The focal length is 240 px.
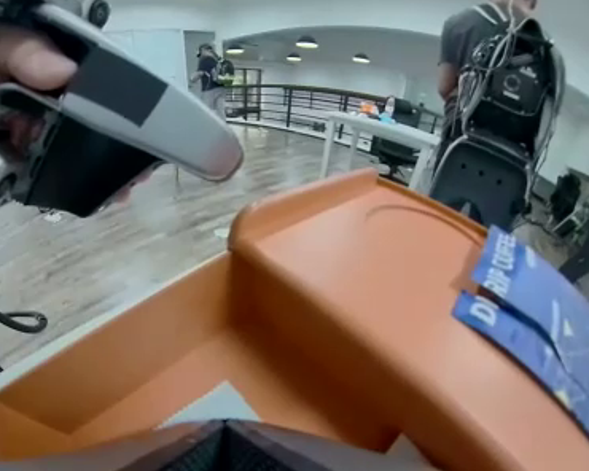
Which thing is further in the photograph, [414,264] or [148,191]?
[148,191]

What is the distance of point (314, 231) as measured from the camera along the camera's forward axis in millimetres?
122

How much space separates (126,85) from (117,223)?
203.2cm

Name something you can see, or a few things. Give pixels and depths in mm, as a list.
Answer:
- orange box (387,304): 88 mm

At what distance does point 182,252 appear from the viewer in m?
1.432

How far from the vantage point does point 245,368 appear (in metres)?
0.106

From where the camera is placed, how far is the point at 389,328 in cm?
7.9

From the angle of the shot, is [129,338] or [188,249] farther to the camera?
[188,249]

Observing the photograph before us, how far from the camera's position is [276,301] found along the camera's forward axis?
105 millimetres

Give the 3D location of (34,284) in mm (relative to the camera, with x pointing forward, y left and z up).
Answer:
(939, 1609, -200)

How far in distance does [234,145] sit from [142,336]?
0.306 ft

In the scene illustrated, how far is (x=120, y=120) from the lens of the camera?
74mm

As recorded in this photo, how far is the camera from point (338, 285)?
9.2 cm

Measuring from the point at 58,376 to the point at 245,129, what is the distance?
17.805 ft

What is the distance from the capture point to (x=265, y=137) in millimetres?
4410

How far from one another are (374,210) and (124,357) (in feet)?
0.520

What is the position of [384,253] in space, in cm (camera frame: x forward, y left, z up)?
(11.6, -4.3, -0.7)

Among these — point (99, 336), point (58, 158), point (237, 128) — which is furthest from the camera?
point (237, 128)
